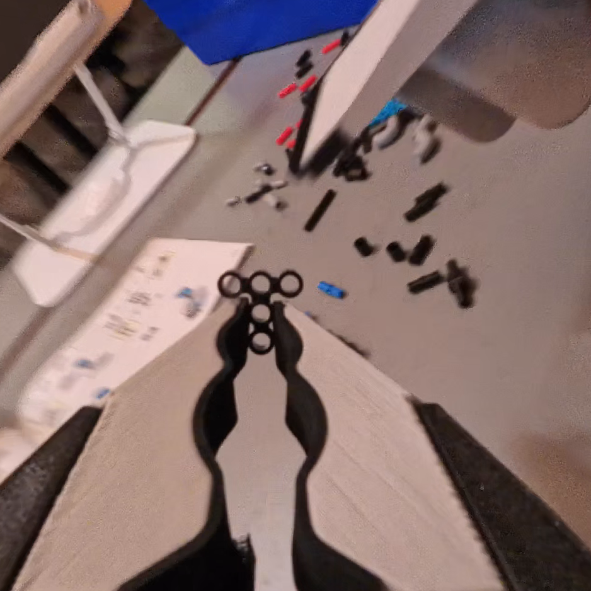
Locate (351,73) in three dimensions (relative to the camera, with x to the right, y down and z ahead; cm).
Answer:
(1.3, -5.4, 13.7)

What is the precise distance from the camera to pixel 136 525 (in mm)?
68

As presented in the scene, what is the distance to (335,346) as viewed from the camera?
0.113m

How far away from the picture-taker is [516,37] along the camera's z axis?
139mm

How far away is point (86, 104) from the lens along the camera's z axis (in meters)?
3.535

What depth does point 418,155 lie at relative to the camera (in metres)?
0.300

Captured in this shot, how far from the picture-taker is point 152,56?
304.7 centimetres

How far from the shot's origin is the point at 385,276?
263 mm

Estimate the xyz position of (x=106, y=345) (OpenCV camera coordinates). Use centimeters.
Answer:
(-13.7, 3.9, 35.7)

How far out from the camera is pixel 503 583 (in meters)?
0.063

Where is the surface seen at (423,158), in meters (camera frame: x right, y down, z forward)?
(0.069, -0.072, 0.298)

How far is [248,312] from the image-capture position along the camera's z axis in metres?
0.135
